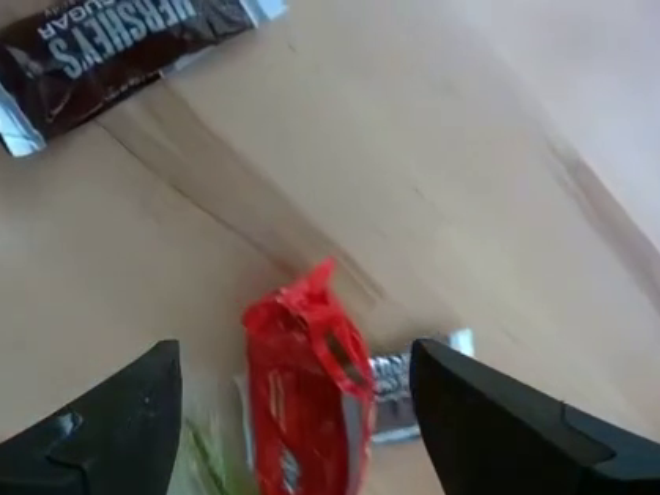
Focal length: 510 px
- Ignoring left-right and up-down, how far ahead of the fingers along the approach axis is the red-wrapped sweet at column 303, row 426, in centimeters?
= 1.3
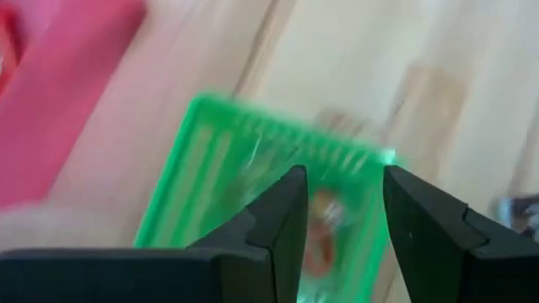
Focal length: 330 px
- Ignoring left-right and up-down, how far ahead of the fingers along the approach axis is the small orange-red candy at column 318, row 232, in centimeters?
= 6.0
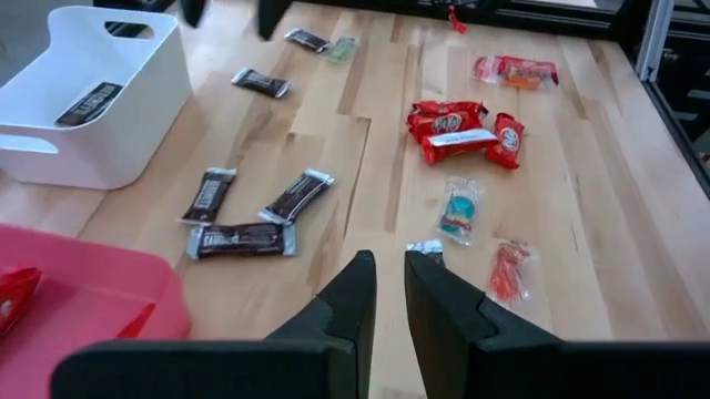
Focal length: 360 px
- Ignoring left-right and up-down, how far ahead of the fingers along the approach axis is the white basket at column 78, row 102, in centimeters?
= 31.1
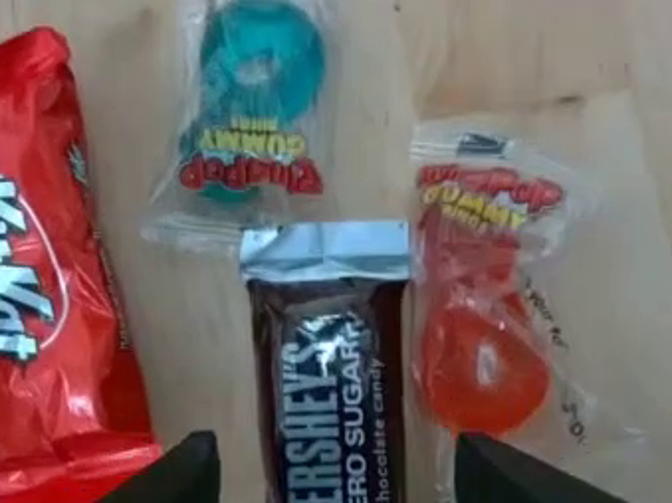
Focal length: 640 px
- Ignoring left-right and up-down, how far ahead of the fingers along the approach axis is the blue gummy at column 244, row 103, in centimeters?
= 3.8
